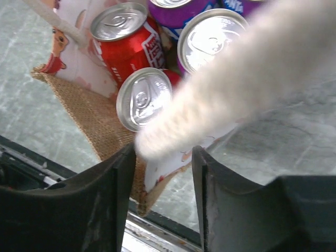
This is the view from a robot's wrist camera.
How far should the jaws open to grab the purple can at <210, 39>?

about 3.2cm

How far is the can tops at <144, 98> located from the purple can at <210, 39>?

about 6.6cm

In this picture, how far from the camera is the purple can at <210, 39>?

about 15.3cm

